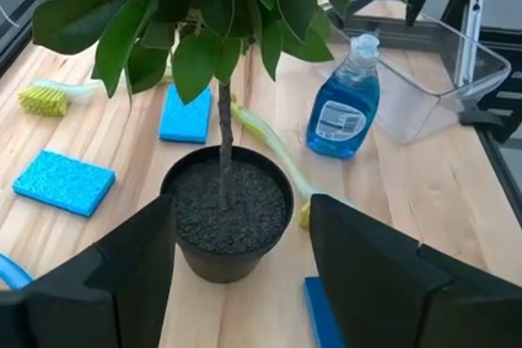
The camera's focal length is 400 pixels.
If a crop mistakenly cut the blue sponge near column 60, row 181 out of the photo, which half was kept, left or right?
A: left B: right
B
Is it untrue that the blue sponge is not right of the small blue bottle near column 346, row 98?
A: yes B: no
B
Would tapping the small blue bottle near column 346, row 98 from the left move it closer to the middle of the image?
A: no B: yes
A
